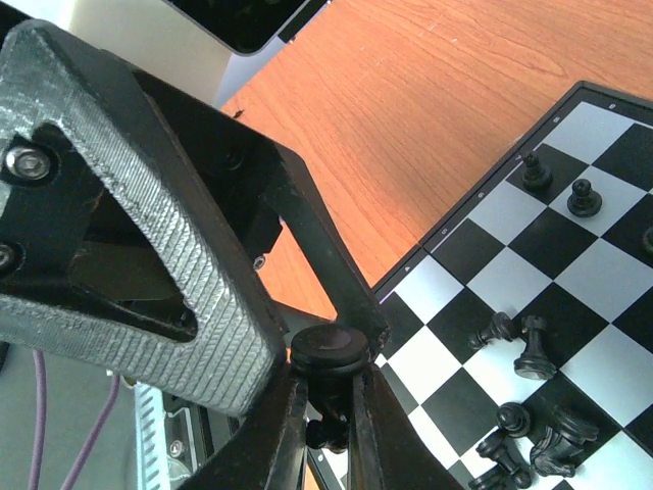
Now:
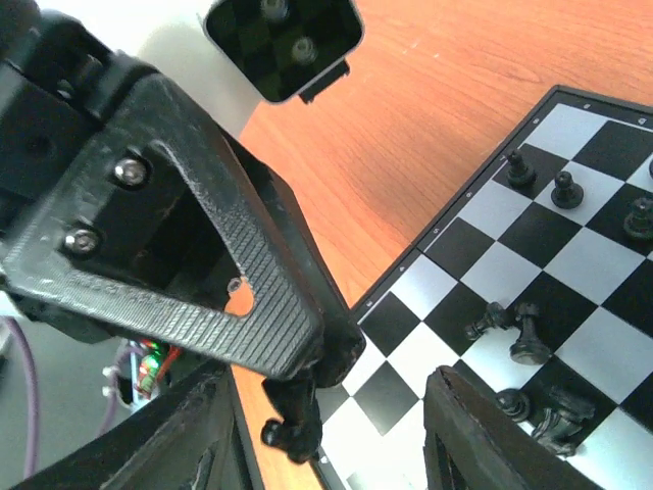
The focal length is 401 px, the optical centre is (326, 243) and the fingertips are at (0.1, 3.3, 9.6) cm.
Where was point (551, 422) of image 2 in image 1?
[552, 441]
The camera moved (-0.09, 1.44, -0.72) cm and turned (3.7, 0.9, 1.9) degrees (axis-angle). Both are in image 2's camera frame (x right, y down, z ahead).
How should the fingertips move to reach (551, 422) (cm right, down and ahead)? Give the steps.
Match in image 1: (552, 441)
Lens distortion: small
Without the rotation = (552, 441) rotated by (-3.7, -0.9, -1.9) degrees = (558, 465)
Parallax in y = 465 - 422 = 43 px
Pixels from centre = 465 - 243 = 222 px
Depth = (focal length * move down - pixels from centre * move ahead) / parallax = (401 * 1.44 - 222 * (-0.72)) / 43 = (577.44 - (-159.84)) / 43 = 737.28 / 43 = 17.1 cm
Right of the camera ~ 9.8 cm
Down from the camera ~ 7.7 cm
From the fingertips = (right, down, depth) - fingertips = (9.8, 7.7, 17.1) - (0.1, 3.3, 9.6) = (9.7, 4.4, 7.5) cm
Would closing now pinch that exact spot? no
